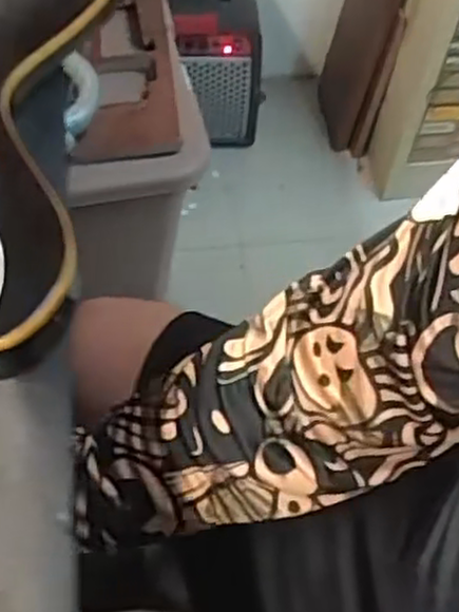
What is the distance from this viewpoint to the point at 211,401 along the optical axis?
46.0 cm

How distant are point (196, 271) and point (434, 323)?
0.975 meters

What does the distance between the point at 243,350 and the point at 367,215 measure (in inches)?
40.12

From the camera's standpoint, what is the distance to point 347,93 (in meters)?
1.432

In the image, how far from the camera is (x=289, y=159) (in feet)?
4.880

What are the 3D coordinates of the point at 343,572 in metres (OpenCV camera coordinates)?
(0.073, 0.168, 0.510)

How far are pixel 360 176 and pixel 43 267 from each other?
1167 millimetres

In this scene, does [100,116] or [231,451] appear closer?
[231,451]

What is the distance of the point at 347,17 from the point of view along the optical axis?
4.482ft

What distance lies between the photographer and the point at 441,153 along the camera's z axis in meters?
1.369

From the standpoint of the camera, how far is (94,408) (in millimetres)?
610

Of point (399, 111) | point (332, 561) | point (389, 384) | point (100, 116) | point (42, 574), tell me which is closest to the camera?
point (42, 574)

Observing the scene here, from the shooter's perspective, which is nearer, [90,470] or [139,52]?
[90,470]

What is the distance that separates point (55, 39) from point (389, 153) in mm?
1044

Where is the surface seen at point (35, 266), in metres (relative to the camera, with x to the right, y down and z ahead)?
(-0.090, -0.019, 0.367)

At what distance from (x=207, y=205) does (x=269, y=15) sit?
411mm

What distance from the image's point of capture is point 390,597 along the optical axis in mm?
489

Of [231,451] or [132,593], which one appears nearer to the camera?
[231,451]

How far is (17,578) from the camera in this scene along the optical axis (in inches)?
13.87

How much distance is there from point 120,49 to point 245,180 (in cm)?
45.6

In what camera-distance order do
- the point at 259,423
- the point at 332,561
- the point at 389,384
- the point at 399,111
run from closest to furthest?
the point at 389,384 → the point at 259,423 → the point at 332,561 → the point at 399,111

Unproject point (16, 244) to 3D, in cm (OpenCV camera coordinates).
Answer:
(-10.1, -3.0, 37.2)

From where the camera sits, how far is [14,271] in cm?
36.3
